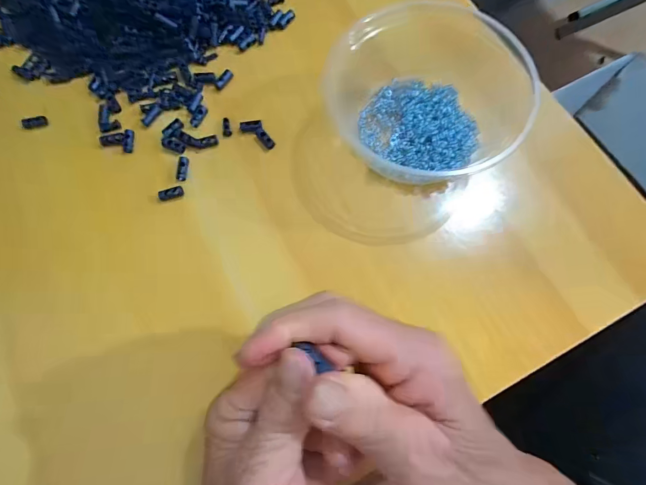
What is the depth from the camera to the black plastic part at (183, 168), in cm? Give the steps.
Opposite edges: (184, 156), (181, 181)
True size parallel to the image plane ≈ 2.0 cm
Size in pixels = √((184 - 181)² + (181 - 156)²) = 25 px
Focal length ≈ 350 px
Distance from the camera = focal length · true size / size in pixels = 350 · 2.0 / 25 = 28.0 cm
